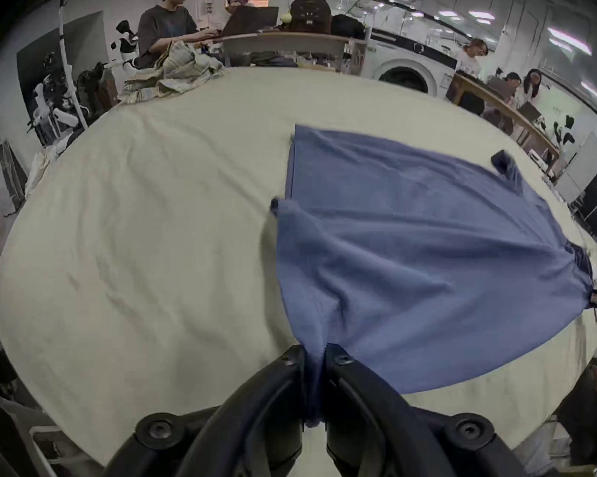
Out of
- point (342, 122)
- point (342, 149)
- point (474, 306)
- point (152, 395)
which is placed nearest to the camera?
point (152, 395)

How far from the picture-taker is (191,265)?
0.16 meters

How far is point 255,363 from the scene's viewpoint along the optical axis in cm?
12.1

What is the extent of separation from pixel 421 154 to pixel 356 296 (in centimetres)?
24.3

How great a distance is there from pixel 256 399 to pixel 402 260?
149 millimetres

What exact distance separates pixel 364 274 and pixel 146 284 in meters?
0.18

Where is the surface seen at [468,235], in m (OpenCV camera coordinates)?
(0.171, -0.007, 0.164)

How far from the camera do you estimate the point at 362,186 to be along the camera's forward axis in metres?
0.21

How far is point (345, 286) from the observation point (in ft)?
0.46

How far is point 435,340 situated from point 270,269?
0.14 m

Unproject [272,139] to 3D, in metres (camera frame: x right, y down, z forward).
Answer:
(-0.037, -0.136, 0.266)

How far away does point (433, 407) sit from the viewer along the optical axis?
0.10 m

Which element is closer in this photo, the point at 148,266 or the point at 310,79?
the point at 148,266

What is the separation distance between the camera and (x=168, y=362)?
11.6cm

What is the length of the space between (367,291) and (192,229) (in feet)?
0.52

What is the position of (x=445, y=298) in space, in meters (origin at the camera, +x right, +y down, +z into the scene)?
(0.122, 0.048, 0.139)

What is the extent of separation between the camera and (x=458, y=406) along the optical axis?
99 mm

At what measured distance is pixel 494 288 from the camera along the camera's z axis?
0.14m

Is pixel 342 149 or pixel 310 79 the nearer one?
pixel 342 149

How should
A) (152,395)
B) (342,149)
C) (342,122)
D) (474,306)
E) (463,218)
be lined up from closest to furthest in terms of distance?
1. (152,395)
2. (474,306)
3. (463,218)
4. (342,149)
5. (342,122)

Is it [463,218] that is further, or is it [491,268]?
[463,218]

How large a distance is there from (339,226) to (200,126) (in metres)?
0.29

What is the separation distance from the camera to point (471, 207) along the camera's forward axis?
20.4 cm
